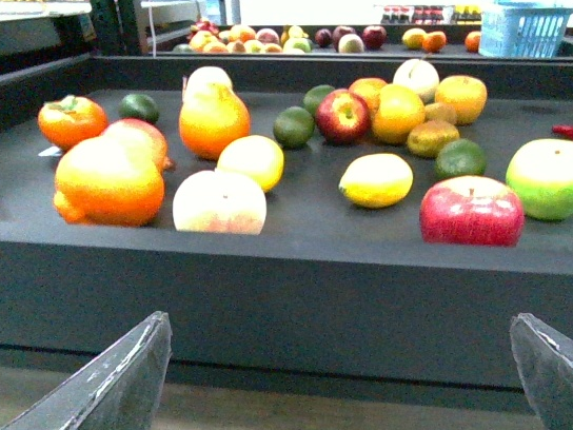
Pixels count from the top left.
The distance from the camera to the spot at column 71, row 398 is 0.069 metres.
The camera's distance to the spot at column 135, row 33 comes out to 1.005 metres.
Of the spot at column 336, row 212 and the spot at column 138, row 358, the one with the larger depth is the spot at column 336, row 212.
The image puts the spot at column 452, row 192 at a depth of 0.351 metres.
The spot at column 25, row 179 sits 0.547 metres from the camera.
The camera depth at the spot at column 443, row 217 is 0.341 metres.
